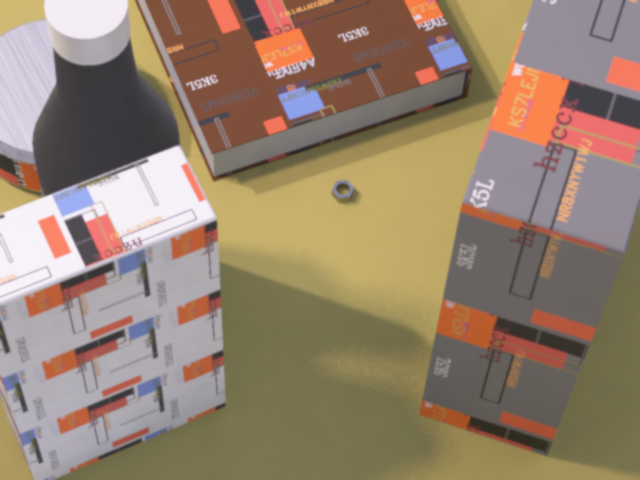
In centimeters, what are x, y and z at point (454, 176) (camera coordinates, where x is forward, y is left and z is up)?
(88.1, -6.7, 3.2)

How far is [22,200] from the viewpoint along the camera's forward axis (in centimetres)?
86.8

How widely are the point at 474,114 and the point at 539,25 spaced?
219mm

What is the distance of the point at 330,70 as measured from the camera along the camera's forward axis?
877mm

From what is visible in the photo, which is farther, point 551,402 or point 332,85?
point 332,85

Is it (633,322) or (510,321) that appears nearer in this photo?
(510,321)

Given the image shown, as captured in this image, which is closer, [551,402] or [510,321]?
[510,321]

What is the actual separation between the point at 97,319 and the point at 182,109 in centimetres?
23.0

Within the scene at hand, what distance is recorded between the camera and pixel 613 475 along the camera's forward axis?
0.81 metres

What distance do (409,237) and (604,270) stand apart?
0.727 feet

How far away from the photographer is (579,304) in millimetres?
680

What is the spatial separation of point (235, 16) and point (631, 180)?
0.988ft

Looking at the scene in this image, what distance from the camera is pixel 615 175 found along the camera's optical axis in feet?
2.13

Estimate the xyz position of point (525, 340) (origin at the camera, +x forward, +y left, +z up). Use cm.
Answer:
(72.0, -8.3, -4.1)

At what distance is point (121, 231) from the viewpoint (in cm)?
65.6

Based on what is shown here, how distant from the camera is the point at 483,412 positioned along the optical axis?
2.604 feet

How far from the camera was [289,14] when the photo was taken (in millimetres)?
892
